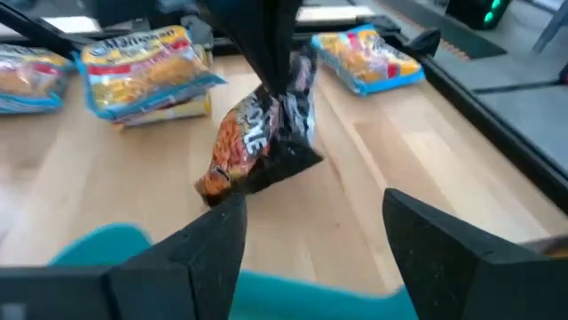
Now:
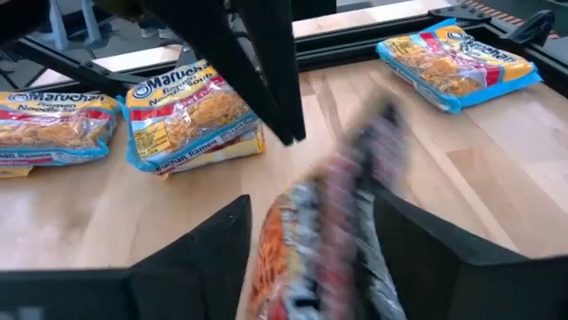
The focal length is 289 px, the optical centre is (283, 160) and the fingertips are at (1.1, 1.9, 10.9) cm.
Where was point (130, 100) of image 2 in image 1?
[86, 57]
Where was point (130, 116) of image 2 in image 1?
[88, 71]
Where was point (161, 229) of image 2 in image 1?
[115, 172]
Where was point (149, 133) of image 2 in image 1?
[107, 86]
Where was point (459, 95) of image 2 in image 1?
[366, 82]
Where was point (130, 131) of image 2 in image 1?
[87, 83]
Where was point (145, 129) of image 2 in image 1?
[103, 82]
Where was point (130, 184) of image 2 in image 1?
[82, 134]
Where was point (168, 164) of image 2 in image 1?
[124, 115]
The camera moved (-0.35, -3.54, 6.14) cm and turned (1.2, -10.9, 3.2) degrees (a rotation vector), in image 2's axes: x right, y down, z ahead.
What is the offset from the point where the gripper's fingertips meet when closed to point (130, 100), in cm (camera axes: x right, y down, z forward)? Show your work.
In image 1: (86, 57)
Lens distortion: small
Corrected for the turn = (86, 57) rotated by (-1.2, 10.9, -3.2) degrees = (154, 82)
Parallax in x = 154 - 130 = 24 px
Pixels from centre = 154 - 283 = -129 px
Depth = (focal length × move right - pixels from centre × move ahead) / parallax = (289 × (-0.35) - (-129) × 6.14) / 24 = (-101.15 - (-792.06)) / 24 = 690.91 / 24 = 28.8 cm
Right of the camera ≈ -15.4 cm
Down from the camera ≈ -5.9 cm
From the fingertips = (right, down, depth) - fingertips = (-15.4, -5.9, 28.8) - (1.1, 1.9, 10.9) = (-16.5, -7.8, 17.9) cm
Between the fingers? no
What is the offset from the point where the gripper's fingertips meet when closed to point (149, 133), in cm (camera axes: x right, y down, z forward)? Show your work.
In image 1: (107, 86)
Lens distortion: small
Corrected for the turn = (107, 86) rotated by (-1.2, 10.9, -3.2) degrees = (173, 106)
Parallax in y = 106 - 133 = -27 px
Pixels from centre = 106 - 160 = -54 px
Depth = (focal length × move down - pixels from centre × move ahead) / parallax = (289 × (-3.54) - (-54) × 6.14) / (-27) = (-1023.06 - (-331.56)) / (-27) = -691.5 / (-27) = 25.6 cm
Right of the camera = (x - centre x) × depth / focal length = (149 - 283) × 25.6 / 289 = -11.9 cm
Down from the camera = (y - centre y) × depth / focal length = (133 - 160) × 25.6 / 289 = -2.4 cm
From the fingertips = (right, down, depth) - fingertips = (-11.9, -2.4, 25.6) - (1.1, 1.9, 10.9) = (-13.0, -4.3, 14.7) cm
Between the fingers? no
